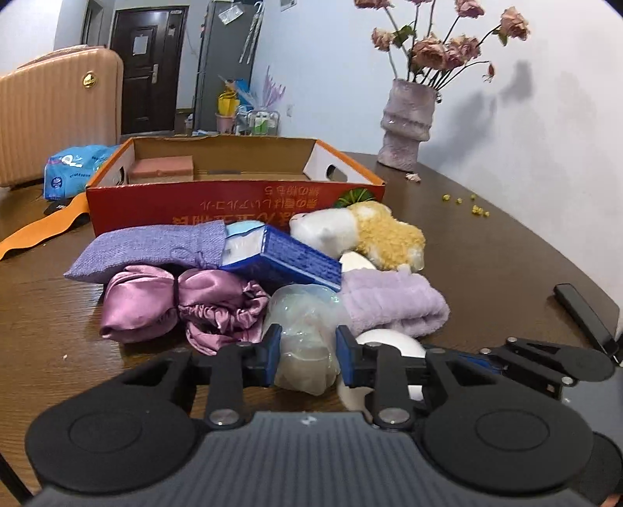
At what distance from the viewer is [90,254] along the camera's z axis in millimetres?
183

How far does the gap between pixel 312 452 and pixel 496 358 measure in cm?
15.2

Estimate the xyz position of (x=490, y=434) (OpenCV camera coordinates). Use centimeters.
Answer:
(4.0, 3.8, 4.6)

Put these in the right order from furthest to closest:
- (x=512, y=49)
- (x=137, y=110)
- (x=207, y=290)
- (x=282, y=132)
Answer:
(x=137, y=110)
(x=282, y=132)
(x=512, y=49)
(x=207, y=290)

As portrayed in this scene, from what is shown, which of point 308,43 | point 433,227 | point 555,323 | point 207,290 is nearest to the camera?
point 207,290

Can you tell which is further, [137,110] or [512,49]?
[137,110]

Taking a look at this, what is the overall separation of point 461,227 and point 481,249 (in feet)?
0.229

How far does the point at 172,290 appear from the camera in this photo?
17.7 cm

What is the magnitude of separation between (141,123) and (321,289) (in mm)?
4823

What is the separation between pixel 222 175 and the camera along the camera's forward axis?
45.5 cm

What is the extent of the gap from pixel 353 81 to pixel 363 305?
1.324 m

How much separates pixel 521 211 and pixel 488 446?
2.547ft

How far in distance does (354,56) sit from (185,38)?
3.744 m

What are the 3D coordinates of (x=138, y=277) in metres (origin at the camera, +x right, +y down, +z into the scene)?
(-0.117, 0.012, 0.173)

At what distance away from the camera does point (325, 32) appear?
1.294 m

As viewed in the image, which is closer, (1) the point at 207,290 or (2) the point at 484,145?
(1) the point at 207,290

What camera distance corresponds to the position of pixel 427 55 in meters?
0.435

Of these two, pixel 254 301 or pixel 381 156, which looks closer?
pixel 254 301

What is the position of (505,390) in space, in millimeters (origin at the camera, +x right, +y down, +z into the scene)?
(54, 36, 61)

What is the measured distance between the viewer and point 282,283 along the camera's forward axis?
19.4 cm

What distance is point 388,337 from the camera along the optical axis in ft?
0.593

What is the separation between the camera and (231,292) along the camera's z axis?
7.17 inches

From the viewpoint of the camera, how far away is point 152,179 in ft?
1.185
